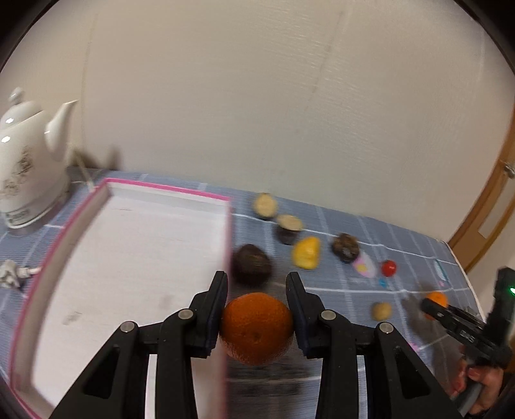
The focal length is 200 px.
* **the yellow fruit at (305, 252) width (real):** 3.5 centimeters
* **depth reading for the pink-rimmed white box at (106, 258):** 16.8 centimeters
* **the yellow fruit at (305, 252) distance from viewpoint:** 23.4 centimeters
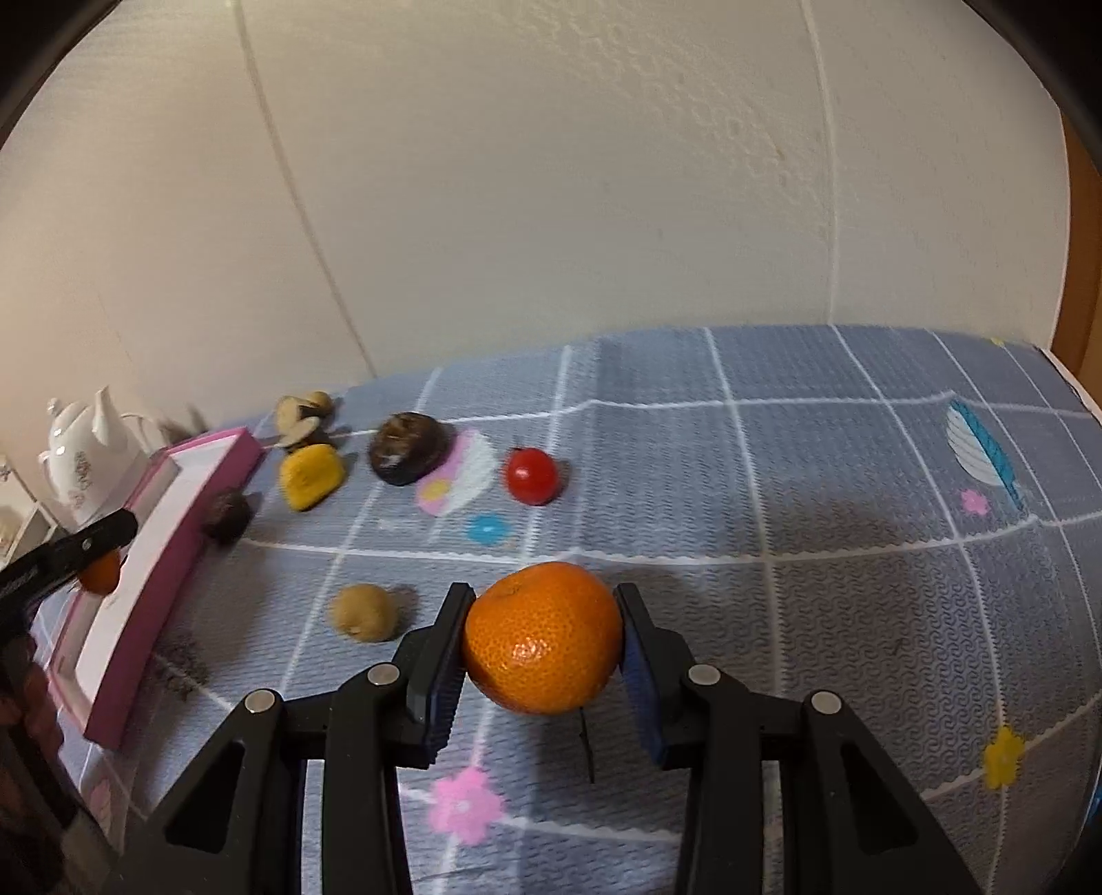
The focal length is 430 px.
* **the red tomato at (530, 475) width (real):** 2.4 centimeters
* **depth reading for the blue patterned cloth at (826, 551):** 14.7 centimeters
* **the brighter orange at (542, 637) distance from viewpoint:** 8.7 centimeters
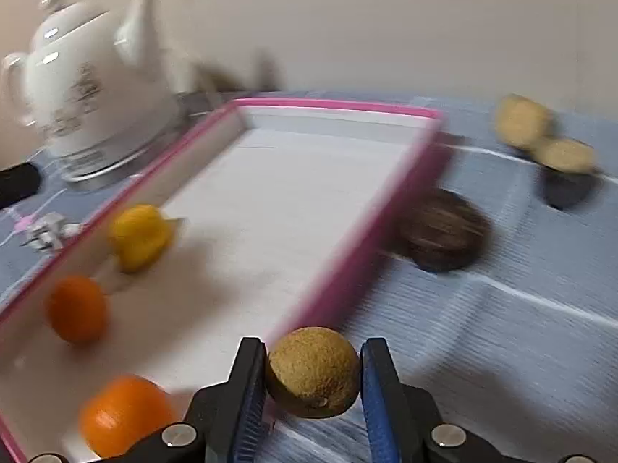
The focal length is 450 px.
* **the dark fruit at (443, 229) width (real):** 4.4 centimeters
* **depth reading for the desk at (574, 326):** 16.8 centimeters
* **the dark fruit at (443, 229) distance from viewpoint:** 20.5 centimeters
